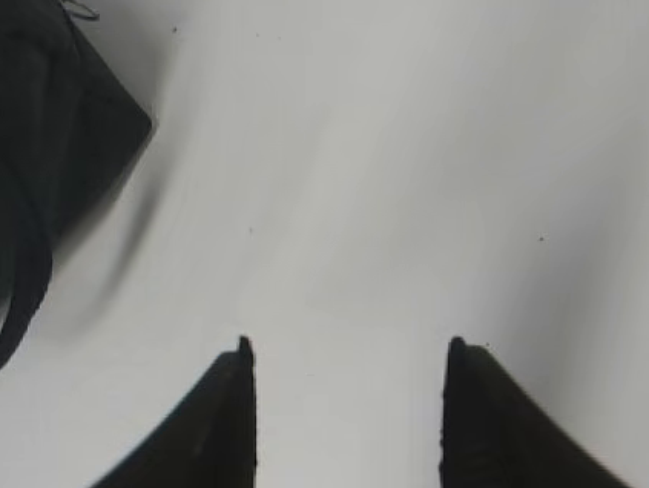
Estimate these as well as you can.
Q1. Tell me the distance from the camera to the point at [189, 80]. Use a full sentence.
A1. The depth of the point at [189, 80] is 47.6 centimetres.

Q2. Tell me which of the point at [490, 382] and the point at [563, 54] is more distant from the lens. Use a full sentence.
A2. When the point at [490, 382] and the point at [563, 54] are compared by camera distance, the farther is the point at [563, 54].

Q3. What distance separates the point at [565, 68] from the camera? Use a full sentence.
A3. Measured from the camera, the point at [565, 68] is 47.1 centimetres away.

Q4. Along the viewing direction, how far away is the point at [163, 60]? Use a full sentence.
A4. The point at [163, 60] sits 47.9 centimetres from the camera.

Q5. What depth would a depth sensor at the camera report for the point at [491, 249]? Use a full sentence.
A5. The distance between the camera and the point at [491, 249] comes out to 45.3 centimetres.

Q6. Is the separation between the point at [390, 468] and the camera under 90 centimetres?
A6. Yes.

